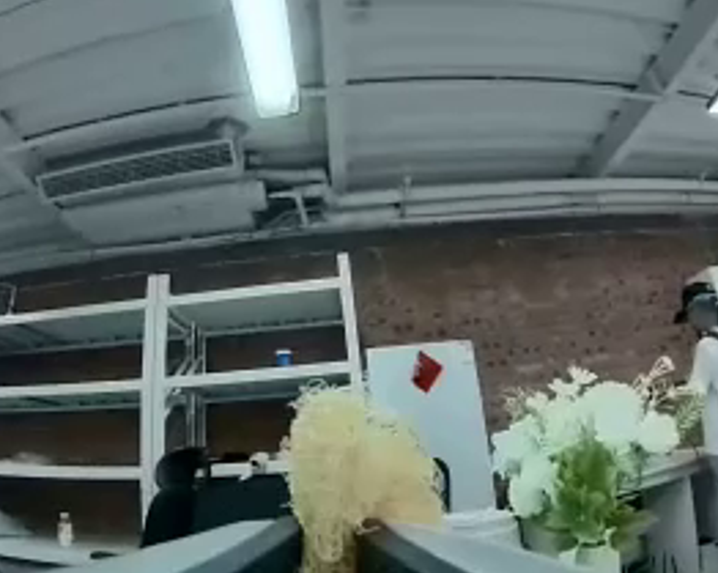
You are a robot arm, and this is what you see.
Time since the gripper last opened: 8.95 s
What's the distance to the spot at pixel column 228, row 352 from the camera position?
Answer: 2.5 m
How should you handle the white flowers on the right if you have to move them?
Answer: Gently, without crushing the petals
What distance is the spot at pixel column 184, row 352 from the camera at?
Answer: 2.4 m
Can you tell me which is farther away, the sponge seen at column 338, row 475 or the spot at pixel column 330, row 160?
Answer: the spot at pixel column 330, row 160
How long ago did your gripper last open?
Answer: My gripper last opened 8.95 s ago.
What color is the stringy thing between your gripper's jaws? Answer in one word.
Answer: Yellow
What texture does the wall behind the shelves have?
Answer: Rough, brownish brick-like surface
